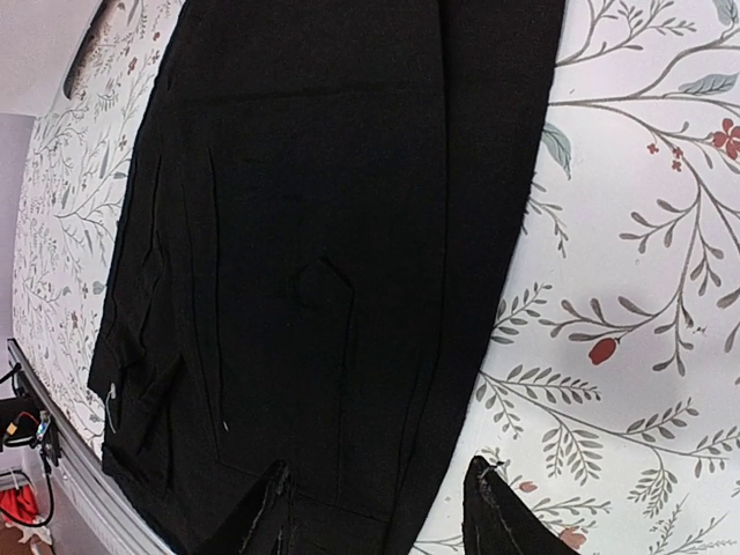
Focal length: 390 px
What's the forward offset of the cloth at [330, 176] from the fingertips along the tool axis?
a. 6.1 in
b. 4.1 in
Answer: b. 4.1 in
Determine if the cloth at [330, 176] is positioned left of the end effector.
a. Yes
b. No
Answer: a. Yes
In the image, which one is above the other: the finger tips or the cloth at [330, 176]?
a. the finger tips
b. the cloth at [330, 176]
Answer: b. the cloth at [330, 176]
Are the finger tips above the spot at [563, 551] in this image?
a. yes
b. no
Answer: a. yes
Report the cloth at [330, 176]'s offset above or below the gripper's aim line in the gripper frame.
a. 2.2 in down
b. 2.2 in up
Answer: b. 2.2 in up
